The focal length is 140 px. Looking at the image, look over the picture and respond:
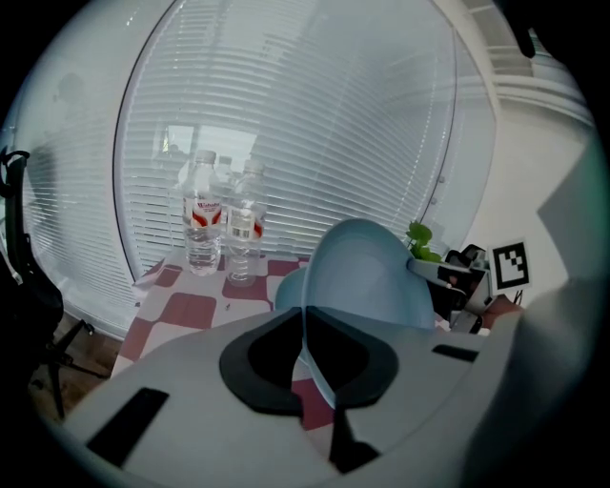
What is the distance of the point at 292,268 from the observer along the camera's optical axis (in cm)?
36.6

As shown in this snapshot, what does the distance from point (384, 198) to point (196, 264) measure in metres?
0.569

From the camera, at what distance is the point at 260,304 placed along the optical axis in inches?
9.36

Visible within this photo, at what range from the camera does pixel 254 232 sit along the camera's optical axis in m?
0.220

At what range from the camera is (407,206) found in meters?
0.513

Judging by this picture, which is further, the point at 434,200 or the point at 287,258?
the point at 434,200

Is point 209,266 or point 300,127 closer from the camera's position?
point 209,266

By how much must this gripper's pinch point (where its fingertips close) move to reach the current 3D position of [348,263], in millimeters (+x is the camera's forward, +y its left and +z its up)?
(59, -46, 26)

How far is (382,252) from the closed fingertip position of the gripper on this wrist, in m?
0.144

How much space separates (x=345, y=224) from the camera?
0.537ft

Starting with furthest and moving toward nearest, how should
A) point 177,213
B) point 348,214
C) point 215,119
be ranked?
point 348,214
point 177,213
point 215,119

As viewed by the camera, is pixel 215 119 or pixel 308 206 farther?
pixel 308 206

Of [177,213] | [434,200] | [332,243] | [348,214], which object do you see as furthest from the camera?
[434,200]

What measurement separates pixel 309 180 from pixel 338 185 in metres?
0.090

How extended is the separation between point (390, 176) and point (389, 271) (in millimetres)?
384

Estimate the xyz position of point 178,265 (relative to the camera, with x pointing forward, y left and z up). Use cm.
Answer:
(24.7, 26.6, -5.2)

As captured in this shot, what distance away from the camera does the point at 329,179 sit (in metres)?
0.372

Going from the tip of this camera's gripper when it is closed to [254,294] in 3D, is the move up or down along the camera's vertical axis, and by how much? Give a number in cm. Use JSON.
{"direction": "down", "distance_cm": 4.8}

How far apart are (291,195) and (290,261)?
0.177m

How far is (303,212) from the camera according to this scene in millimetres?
396

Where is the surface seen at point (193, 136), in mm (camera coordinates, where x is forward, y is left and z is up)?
(226, 239, 227)

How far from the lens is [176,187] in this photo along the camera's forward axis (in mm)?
259

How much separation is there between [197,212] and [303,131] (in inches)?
11.46

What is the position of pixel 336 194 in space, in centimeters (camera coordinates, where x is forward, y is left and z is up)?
(40.1, -9.6, 13.4)

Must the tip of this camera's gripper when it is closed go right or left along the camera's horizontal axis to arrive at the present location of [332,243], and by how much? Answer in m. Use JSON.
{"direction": "right", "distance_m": 0.024}

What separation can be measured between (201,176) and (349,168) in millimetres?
358

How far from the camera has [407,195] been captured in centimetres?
48.7
